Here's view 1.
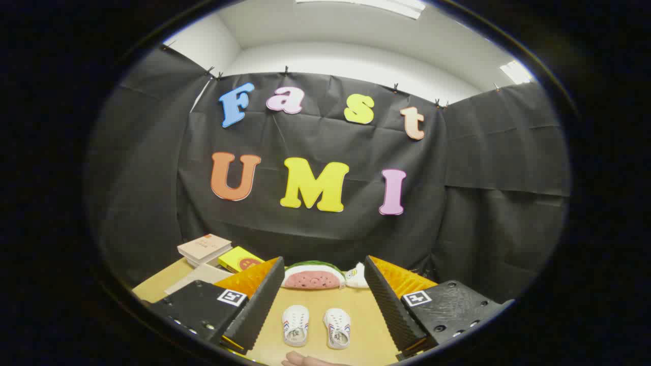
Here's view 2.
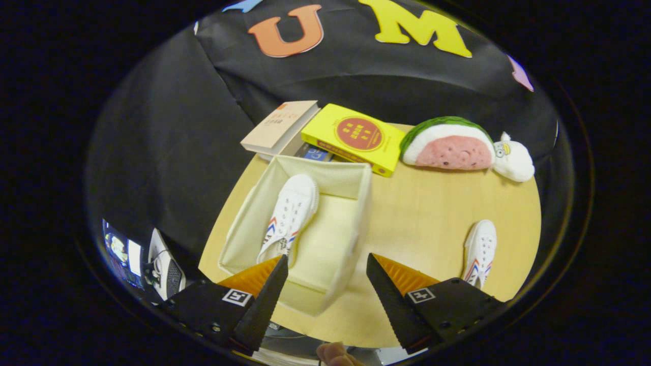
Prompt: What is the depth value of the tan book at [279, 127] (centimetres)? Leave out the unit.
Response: 45.5

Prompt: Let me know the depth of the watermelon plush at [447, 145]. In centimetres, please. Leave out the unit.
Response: 31.1

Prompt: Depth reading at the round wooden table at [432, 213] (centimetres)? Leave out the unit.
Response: 33.2

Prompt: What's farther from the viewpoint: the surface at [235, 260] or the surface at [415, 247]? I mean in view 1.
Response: surface at [415, 247]

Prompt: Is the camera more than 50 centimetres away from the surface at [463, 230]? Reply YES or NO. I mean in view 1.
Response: YES

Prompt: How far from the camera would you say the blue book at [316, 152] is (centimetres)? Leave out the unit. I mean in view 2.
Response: 46.1

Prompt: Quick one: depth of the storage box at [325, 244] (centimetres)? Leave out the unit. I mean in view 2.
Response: 34.2

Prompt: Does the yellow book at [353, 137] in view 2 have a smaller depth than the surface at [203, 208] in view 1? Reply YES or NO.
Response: YES

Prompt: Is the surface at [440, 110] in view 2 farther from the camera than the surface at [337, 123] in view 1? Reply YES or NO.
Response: NO

